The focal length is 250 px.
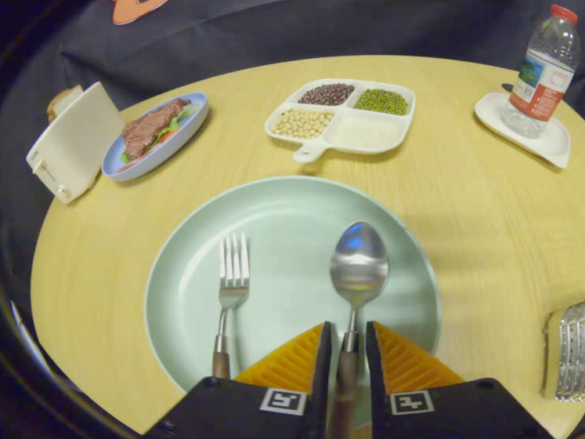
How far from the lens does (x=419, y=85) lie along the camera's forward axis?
309 millimetres

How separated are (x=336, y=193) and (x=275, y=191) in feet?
0.159

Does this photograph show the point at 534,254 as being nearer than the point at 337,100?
Yes

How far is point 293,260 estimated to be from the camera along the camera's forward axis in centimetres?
17.5

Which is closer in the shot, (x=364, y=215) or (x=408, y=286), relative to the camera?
(x=408, y=286)

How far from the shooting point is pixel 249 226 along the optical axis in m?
0.198

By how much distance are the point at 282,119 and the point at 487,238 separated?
0.256m

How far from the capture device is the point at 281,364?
0.097m

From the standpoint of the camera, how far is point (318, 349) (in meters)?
0.111

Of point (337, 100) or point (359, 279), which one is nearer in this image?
point (359, 279)

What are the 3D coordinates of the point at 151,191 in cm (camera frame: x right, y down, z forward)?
(-18.4, -3.8, 28.2)

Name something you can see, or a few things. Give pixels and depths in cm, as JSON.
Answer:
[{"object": "spoon", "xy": [357, 274], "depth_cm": 14.6}, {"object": "fork", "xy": [231, 296], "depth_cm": 16.6}, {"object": "pale green plate", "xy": [181, 296], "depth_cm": 17.6}, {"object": "round wooden counter", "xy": [517, 226], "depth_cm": 14.7}]

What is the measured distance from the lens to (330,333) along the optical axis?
130 millimetres

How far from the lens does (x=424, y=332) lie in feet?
0.376

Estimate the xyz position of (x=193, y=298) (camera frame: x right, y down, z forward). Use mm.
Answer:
(-79, 66, 174)

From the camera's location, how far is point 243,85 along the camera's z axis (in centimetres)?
42.1

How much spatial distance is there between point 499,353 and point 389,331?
0.085 metres

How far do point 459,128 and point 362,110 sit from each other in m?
0.121
